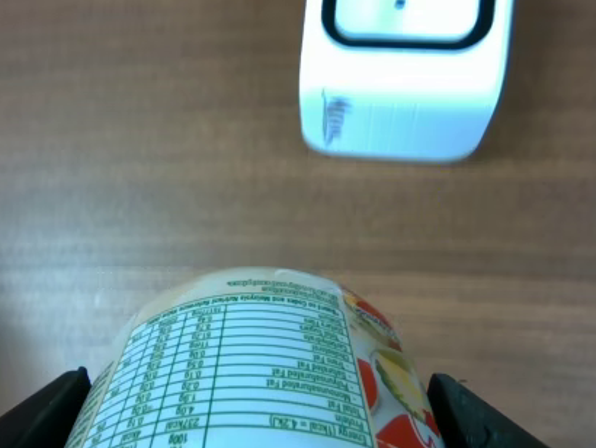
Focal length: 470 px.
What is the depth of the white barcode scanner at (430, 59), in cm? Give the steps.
Real size ≈ 8.8 cm
Edge pixels: (303, 50), (504, 65)
Apparent size = √((504 − 303)² + (65 − 50)²) = 202 px
Depth = focal length × real size / apparent size = 470 × 8.8 / 202 = 20.5 cm
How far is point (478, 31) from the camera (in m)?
0.20
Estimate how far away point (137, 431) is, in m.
0.06
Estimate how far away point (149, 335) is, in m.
0.08
